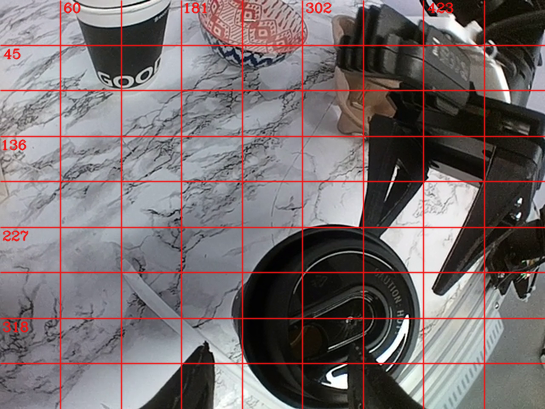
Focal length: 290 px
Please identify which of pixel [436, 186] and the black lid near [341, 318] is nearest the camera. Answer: black lid near [341, 318]
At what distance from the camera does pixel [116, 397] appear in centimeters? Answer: 16.3
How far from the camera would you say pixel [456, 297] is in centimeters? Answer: 30.0
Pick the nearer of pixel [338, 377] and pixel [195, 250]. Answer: pixel [338, 377]
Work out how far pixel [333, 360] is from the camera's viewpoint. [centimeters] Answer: 10.3
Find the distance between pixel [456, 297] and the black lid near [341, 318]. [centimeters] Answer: 27.9
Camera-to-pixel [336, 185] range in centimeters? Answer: 28.5
